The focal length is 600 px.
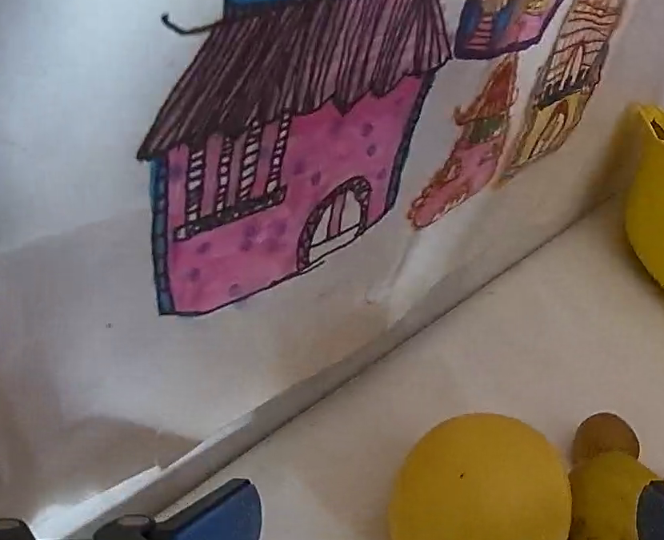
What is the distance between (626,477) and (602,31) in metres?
0.177

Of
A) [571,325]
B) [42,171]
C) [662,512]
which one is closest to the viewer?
[42,171]

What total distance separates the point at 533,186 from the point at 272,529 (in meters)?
0.186

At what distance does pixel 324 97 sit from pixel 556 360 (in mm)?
202

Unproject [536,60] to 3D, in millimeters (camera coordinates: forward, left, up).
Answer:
(177, -63, 70)

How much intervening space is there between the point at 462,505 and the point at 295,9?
0.122 meters

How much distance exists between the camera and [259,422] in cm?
18.0

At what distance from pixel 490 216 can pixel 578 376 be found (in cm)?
9.5

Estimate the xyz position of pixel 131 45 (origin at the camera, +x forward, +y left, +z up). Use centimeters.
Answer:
(8.0, 3.0, 3.3)

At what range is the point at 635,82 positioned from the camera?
1.040 feet

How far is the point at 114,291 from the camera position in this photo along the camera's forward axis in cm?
10.4

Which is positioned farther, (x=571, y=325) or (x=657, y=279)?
(x=657, y=279)

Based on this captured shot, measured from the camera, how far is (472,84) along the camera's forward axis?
0.493 ft

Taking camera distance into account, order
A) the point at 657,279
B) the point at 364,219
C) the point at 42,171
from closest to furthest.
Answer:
1. the point at 42,171
2. the point at 364,219
3. the point at 657,279

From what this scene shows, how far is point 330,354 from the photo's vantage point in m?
0.177

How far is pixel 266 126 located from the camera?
11.2 cm

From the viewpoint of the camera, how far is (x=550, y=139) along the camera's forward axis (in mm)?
232

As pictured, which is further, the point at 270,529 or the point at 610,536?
the point at 270,529

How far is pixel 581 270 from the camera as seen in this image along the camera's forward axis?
342 mm

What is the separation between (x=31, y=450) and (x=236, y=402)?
0.202 feet

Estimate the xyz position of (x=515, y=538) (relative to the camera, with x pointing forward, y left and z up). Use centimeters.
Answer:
(13.6, -4.6, -6.9)

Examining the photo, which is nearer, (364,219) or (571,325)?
(364,219)

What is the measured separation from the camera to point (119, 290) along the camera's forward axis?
0.342 ft
